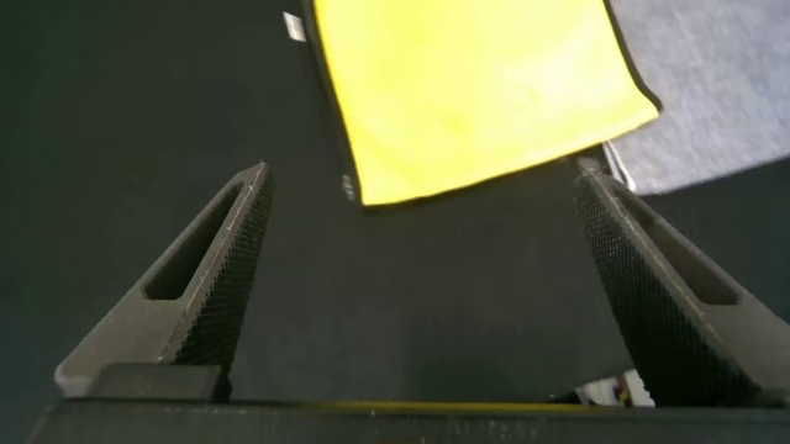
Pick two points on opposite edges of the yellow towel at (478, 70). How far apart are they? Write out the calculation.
Actual span: about 28.6 cm
Edge pixels: (339, 106), (615, 35)
Span in the image = sqrt((615 - 339)^2 + (106 - 35)^2) = 285 px
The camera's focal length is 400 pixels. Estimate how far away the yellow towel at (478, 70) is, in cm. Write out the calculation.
Depth = focal length * actual span / span in the image = 400 * 28.6 / 285 = 40.1 cm
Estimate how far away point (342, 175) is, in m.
0.377
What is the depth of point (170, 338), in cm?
7.0
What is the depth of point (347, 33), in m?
0.385
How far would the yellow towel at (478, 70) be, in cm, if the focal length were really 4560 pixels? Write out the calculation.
Depth = focal length * actual span / span in the image = 4560 * 28.6 / 285 = 457.6 cm
